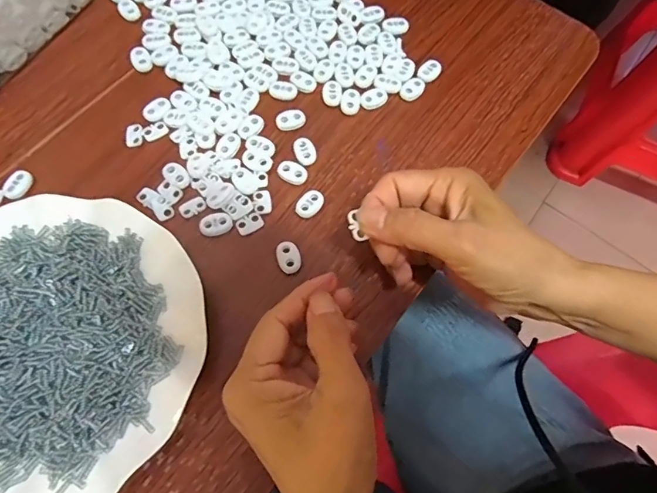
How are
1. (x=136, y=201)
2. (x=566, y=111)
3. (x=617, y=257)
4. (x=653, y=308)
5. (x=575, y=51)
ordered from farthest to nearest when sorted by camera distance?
1. (x=566, y=111)
2. (x=617, y=257)
3. (x=575, y=51)
4. (x=136, y=201)
5. (x=653, y=308)

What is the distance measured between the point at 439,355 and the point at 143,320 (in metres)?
0.252

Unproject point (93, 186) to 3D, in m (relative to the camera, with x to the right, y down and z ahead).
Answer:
(-0.171, -0.043, 0.329)

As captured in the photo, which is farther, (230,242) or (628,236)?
(628,236)

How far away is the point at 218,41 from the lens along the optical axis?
37.4cm

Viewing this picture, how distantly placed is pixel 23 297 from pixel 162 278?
0.084 metres

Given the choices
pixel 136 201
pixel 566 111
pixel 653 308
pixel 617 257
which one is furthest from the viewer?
pixel 566 111

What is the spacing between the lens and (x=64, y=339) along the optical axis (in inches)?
10.89

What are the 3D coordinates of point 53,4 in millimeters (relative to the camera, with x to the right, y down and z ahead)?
(-224, -196, 367)

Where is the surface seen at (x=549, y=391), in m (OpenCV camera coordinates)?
(0.198, 0.130, 0.406)

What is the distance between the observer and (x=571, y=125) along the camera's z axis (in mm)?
914

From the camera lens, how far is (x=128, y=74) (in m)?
0.367

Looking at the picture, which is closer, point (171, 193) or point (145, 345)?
point (145, 345)

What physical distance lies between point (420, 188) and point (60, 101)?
29.2 cm

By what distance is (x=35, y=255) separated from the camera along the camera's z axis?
291mm

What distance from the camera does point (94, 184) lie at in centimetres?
33.0

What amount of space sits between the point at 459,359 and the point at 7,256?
0.351m

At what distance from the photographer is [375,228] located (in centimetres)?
25.9

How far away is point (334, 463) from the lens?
0.208m

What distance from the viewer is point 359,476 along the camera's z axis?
20.9 cm

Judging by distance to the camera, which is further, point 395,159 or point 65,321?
point 395,159

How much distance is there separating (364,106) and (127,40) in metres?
0.206

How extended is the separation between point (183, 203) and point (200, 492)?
18.7 centimetres
